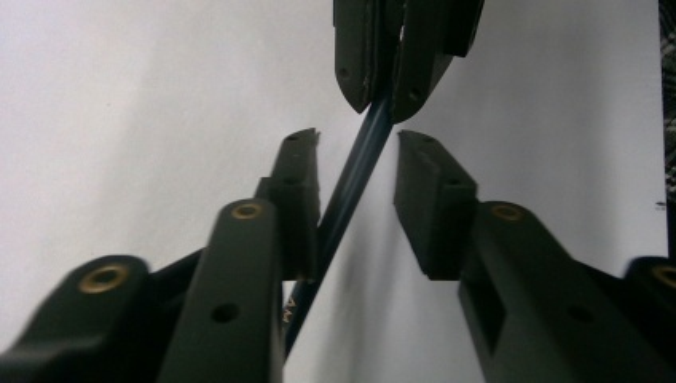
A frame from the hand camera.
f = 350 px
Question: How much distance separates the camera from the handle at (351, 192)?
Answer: 8.8 cm

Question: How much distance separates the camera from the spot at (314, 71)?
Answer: 16.0 cm

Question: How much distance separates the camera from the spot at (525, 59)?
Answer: 15.0 cm

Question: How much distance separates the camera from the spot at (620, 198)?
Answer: 13.2 cm

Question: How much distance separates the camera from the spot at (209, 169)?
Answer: 15.4 cm

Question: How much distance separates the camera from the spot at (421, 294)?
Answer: 13.2 cm

